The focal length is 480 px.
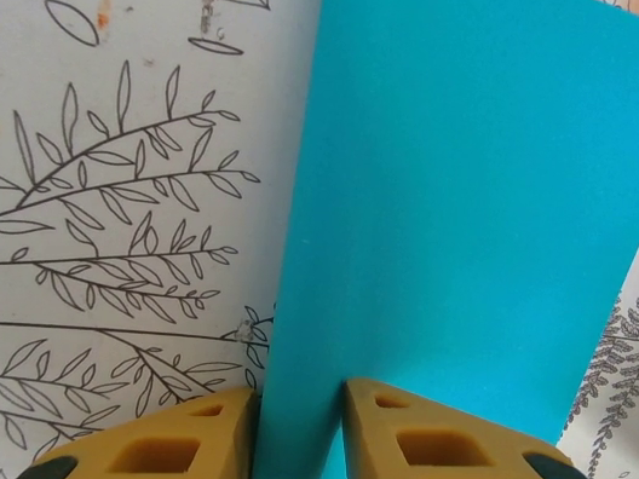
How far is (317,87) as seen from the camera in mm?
74

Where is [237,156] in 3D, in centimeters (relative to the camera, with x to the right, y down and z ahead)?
(-1.3, -1.3, 7.4)

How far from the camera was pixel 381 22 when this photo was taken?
0.07 meters

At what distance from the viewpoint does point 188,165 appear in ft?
0.24

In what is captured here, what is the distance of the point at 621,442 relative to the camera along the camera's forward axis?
0.15 meters

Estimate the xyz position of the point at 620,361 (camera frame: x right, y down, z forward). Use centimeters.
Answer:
(8.1, 3.3, 13.5)

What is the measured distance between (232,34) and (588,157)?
0.08m

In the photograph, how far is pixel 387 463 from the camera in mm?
64

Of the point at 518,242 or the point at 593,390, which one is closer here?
the point at 518,242

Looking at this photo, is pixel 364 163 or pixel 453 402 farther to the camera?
pixel 453 402

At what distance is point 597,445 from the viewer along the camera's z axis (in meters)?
0.15

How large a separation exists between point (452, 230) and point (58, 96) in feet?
0.24

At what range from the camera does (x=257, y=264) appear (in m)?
0.08

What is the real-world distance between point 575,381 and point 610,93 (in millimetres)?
74

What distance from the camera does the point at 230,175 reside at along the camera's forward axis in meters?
0.07

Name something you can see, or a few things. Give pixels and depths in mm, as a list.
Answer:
- paper [475, 178]: 93 mm

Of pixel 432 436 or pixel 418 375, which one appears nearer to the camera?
pixel 432 436
